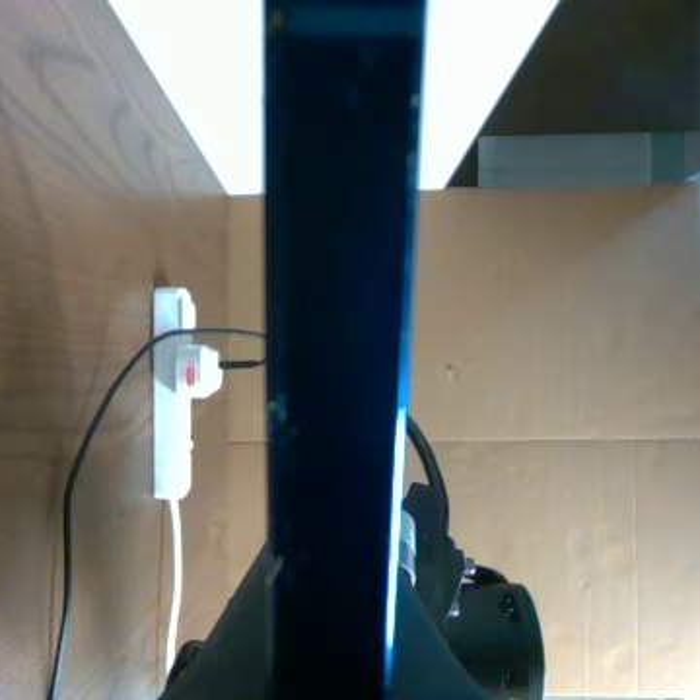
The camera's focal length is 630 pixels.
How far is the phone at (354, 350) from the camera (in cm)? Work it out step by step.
Physical span: about 1.2 cm
Edge pixels: (267, 350), (409, 350)
Span in pixels = 409 - 267 = 142 px
Distance from the camera = focal length * physical span / span in pixels = 630 * 1.2 / 142 = 5.3 cm
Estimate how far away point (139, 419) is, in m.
0.563
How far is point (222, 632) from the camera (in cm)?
6.7
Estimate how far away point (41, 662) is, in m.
0.374
